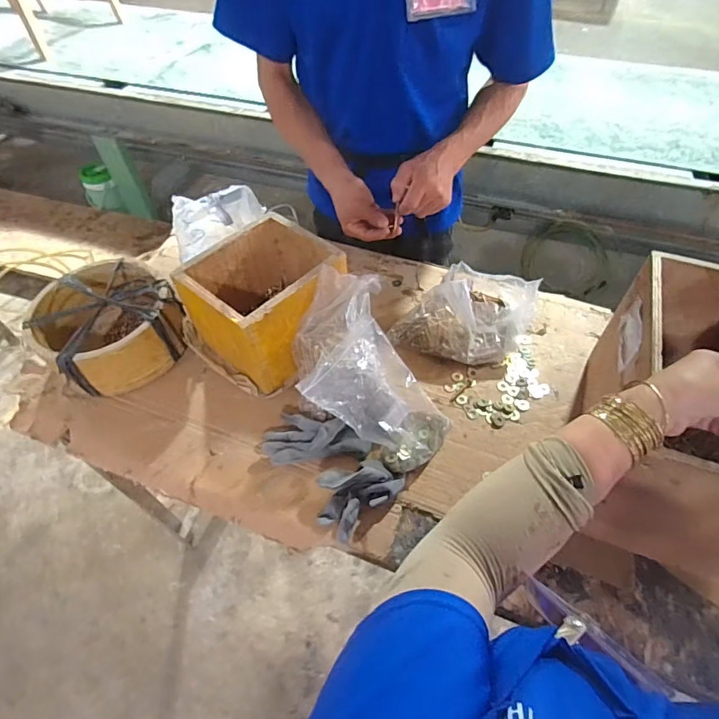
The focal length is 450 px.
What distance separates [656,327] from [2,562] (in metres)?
1.83

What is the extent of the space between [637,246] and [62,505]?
240.8cm

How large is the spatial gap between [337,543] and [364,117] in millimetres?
699

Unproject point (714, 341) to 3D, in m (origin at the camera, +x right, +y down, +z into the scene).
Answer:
(0.529, -0.026, 0.645)

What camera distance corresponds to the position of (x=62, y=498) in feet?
5.15

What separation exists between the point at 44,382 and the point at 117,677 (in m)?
0.93

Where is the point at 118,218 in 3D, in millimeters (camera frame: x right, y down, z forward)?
(-1221, -715, 2367)

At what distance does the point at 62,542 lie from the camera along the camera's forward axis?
4.796 ft

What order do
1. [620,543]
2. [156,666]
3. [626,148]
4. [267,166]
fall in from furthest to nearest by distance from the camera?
[267,166] > [626,148] > [156,666] > [620,543]

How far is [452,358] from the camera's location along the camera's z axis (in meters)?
0.79

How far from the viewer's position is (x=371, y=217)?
2.569 feet

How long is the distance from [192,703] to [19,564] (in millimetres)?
691

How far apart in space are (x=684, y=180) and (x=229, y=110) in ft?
5.26

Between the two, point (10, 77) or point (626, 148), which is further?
point (10, 77)

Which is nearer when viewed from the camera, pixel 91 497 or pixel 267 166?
pixel 91 497

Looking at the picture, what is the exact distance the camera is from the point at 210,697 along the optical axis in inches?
49.07

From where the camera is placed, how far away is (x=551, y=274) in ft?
7.06

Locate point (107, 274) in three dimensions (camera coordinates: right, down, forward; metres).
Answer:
(-0.446, -0.151, 0.826)

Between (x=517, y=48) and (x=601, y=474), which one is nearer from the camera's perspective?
(x=601, y=474)

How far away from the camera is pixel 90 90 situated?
6.422ft

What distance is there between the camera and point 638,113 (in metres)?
1.76

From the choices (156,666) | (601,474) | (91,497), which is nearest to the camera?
(601,474)

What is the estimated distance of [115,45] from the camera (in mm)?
2243
